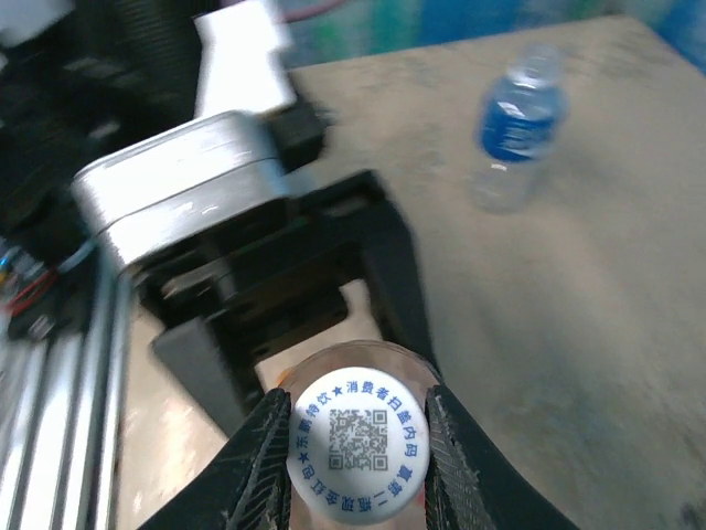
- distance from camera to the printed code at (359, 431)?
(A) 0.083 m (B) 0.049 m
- A
